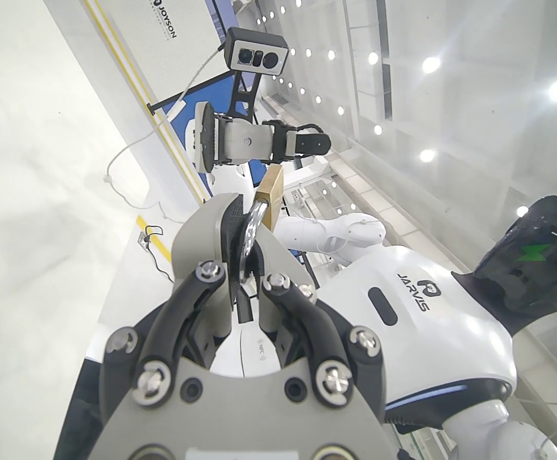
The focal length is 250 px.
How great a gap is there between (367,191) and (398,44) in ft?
10.310

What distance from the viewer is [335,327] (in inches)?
3.27

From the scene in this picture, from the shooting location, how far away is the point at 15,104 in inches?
11.03

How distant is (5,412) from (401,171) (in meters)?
6.282

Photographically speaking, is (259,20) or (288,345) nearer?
(288,345)

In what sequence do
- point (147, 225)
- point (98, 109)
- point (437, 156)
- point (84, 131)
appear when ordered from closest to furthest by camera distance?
point (84, 131) < point (98, 109) < point (147, 225) < point (437, 156)

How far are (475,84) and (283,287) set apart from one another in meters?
4.856

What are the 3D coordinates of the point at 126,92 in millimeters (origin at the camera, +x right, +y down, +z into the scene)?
(-1535, -1387, 2249)

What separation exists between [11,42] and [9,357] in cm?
44.5

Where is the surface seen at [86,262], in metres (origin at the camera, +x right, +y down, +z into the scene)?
(-0.296, 0.051, 0.348)

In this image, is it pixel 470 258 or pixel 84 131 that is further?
pixel 470 258

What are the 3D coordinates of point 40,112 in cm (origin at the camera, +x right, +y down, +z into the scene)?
(-37.2, -18.4, 32.6)

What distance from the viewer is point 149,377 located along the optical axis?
0.192ft

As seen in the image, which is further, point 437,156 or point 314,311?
point 437,156

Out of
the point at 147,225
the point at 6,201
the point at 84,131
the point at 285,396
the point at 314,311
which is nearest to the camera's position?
the point at 285,396

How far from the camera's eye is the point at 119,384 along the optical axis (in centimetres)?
6.1

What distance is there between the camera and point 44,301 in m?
0.263

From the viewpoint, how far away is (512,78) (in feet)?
10.042

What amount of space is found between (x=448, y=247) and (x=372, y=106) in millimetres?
3349

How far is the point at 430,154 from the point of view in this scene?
185.44 inches

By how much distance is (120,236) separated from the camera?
0.457m

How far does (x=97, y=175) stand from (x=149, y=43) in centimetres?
266.6

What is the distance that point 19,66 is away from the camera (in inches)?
11.78
